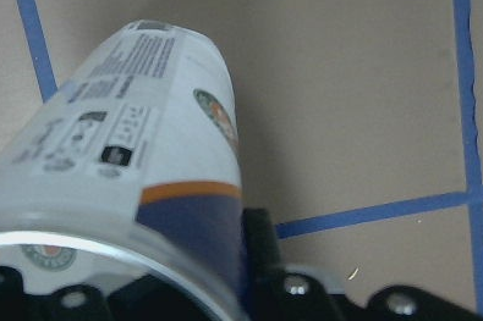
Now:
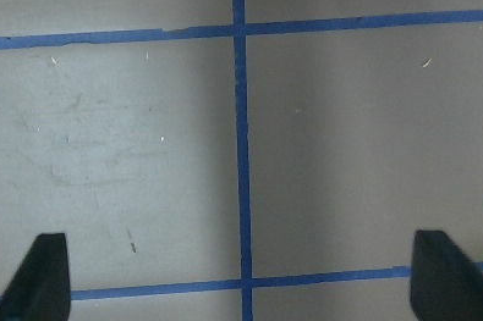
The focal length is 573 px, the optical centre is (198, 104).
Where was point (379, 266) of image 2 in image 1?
out of view
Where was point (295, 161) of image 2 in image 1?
out of view
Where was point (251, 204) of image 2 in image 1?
out of view
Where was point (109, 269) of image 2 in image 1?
out of view
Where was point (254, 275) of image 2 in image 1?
out of view
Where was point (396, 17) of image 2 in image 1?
[301, 225]
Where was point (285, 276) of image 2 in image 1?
out of view
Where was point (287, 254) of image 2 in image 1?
out of view
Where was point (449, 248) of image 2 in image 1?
on the gripper
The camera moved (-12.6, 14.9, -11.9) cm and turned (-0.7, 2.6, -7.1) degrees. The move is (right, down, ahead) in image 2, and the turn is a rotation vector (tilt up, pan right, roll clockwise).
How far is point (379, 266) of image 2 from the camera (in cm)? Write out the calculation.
Match in image 1: out of view, so can't triangulate
Estimated depth ≈ 53.3 cm
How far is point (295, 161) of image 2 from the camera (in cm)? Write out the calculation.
Match in image 1: out of view, so can't triangulate
Estimated depth ≈ 50.3 cm
